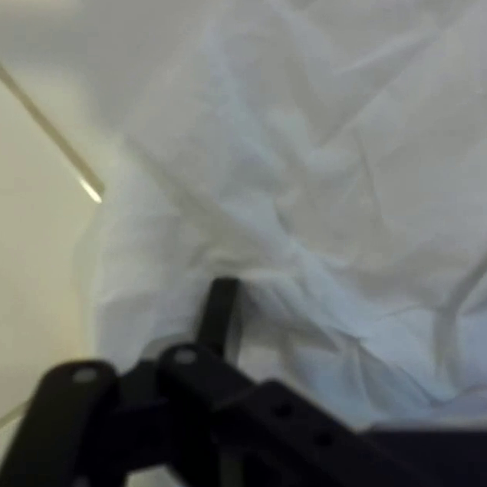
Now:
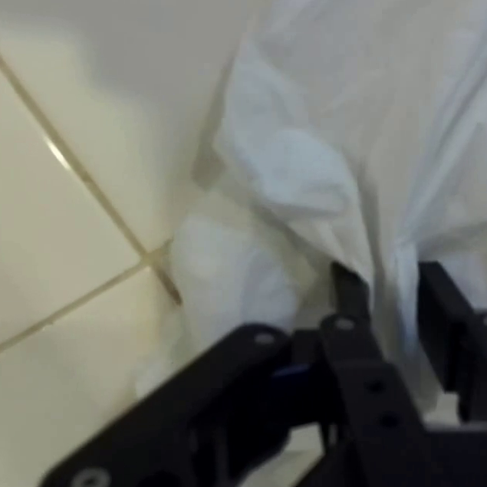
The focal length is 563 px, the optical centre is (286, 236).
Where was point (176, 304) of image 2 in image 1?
hidden
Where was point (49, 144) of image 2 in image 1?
[75, 174]
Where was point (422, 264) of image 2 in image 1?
moved
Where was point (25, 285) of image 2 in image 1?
[57, 329]
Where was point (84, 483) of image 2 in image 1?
on the gripper
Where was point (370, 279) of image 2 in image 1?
moved
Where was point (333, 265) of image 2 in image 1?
moved
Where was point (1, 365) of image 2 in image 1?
hidden
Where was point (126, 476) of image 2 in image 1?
on the gripper
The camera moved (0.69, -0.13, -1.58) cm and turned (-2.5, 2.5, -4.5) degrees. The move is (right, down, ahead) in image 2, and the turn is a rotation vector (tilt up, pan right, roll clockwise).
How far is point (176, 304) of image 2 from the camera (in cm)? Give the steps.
In image 1: hidden, so can't triangulate
Depth by eye ≈ 17.6 cm
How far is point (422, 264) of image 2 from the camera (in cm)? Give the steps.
In image 1: it moved, so can't triangulate
Depth by eye ≈ 16.3 cm
